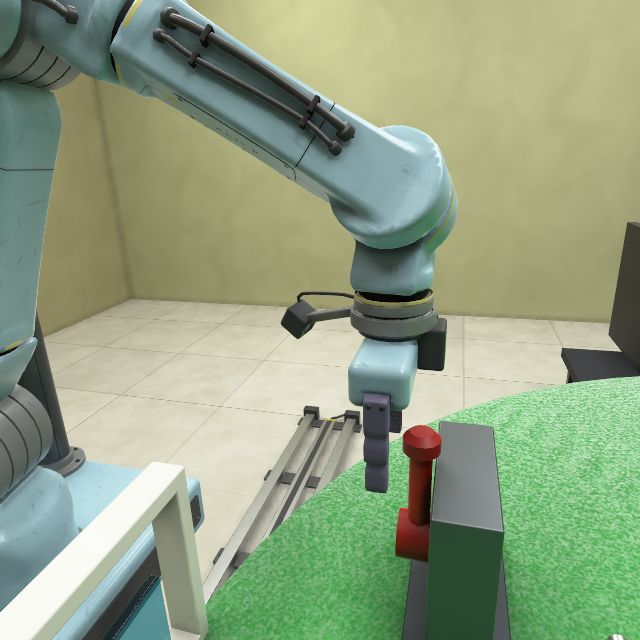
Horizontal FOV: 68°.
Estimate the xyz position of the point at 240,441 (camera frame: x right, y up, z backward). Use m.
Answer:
(-0.356, -0.544, -2.130)

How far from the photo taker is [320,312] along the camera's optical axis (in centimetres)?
41.9

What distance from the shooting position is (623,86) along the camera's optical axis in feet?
9.621

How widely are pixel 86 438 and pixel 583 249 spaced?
3.263 m

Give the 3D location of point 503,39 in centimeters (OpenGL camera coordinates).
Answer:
(116.7, 178.4, -302.5)

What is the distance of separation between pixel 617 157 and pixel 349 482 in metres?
3.322

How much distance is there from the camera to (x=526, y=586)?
0.463 m

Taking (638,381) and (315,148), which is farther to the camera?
(638,381)

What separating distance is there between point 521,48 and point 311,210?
174.8 cm

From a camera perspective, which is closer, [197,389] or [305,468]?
[305,468]

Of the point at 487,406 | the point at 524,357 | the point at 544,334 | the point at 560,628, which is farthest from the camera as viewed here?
the point at 544,334

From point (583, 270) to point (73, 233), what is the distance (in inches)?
150.87

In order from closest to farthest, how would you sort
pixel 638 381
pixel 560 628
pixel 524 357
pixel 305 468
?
pixel 560 628 < pixel 638 381 < pixel 305 468 < pixel 524 357

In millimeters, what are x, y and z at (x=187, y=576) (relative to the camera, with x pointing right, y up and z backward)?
(-110, -214, -396)

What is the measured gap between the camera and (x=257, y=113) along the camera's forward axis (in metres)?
0.324

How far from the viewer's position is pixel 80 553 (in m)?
0.295

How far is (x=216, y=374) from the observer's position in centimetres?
281.3

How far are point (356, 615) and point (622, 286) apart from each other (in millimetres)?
1784

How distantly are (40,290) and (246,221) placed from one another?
63.73 inches

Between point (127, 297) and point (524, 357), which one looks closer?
point (524, 357)

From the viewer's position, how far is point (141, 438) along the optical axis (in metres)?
2.184

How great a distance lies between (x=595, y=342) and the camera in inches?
120.65

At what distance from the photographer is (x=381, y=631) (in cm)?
42.4
